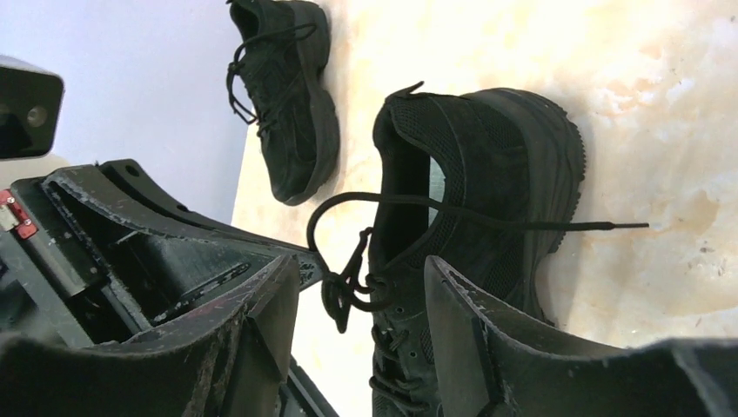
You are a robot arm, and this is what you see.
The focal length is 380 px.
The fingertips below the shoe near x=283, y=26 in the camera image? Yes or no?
Yes.

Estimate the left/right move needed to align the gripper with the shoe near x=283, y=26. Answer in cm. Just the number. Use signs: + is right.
-10

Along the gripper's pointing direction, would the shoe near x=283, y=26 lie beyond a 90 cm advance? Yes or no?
No.

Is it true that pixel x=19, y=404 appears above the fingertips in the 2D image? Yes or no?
No.

